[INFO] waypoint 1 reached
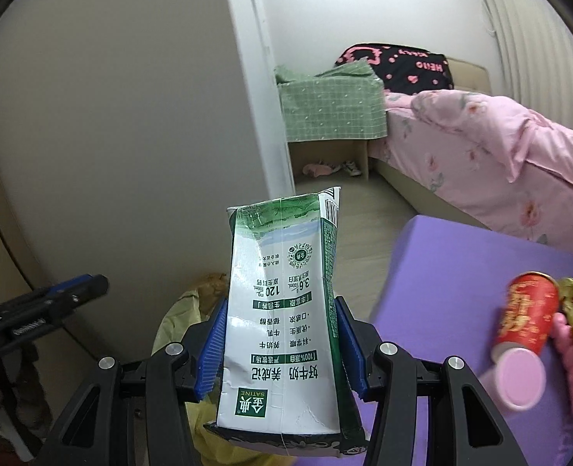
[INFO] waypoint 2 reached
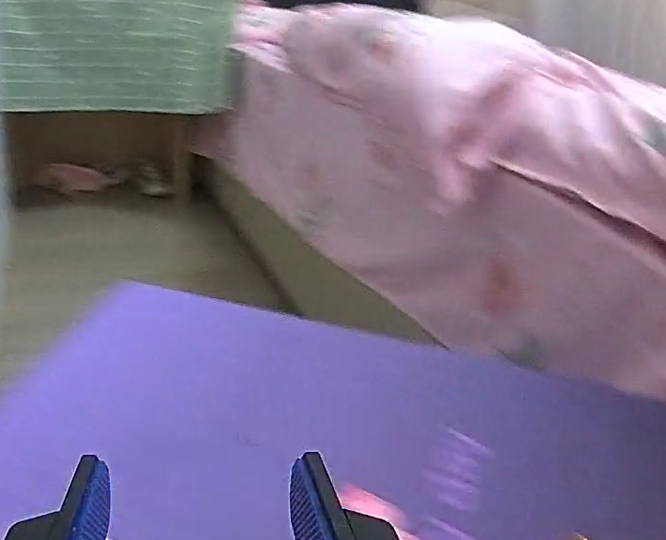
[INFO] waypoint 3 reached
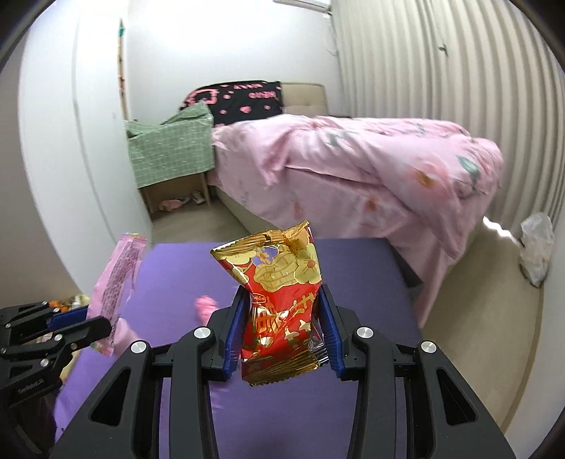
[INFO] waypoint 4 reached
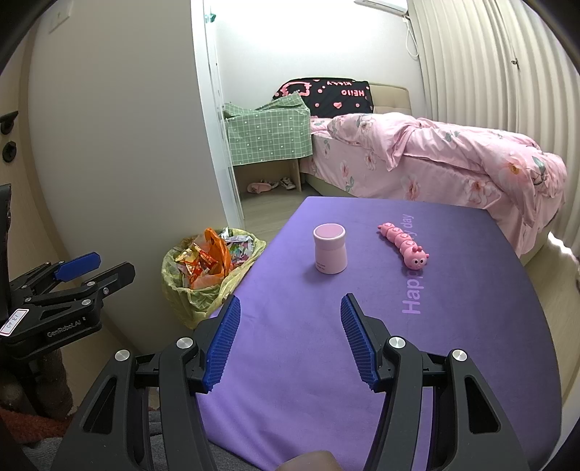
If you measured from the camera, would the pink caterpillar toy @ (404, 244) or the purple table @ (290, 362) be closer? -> the purple table
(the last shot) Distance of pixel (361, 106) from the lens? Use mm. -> 1941 millimeters
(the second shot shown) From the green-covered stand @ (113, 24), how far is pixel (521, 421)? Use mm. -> 1579 millimeters
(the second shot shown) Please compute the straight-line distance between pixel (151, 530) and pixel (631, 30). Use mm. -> 2806 millimeters
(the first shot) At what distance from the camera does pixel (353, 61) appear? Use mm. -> 1501 millimeters
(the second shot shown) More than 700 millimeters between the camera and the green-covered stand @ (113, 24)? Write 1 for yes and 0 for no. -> 1
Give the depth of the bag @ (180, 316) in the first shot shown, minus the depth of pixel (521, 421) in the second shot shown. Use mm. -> -114 millimeters
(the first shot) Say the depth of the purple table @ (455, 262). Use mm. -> 262 millimeters
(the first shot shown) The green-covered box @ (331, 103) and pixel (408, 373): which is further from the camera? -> the green-covered box @ (331, 103)
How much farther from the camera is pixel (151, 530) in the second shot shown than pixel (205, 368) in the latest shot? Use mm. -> 184 millimeters
